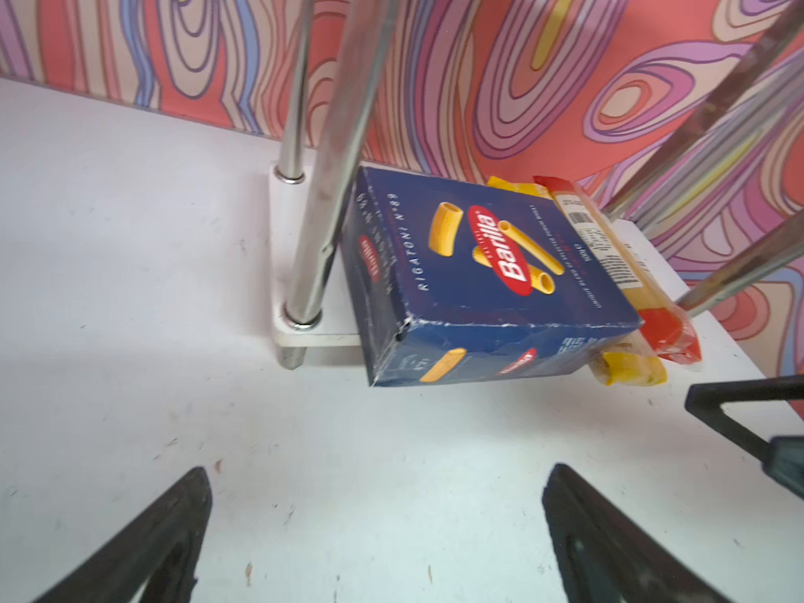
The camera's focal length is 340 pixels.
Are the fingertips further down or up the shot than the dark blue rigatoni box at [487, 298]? down
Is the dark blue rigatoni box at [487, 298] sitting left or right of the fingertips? right
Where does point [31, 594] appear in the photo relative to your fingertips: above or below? below
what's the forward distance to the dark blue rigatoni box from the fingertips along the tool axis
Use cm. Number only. 13.2
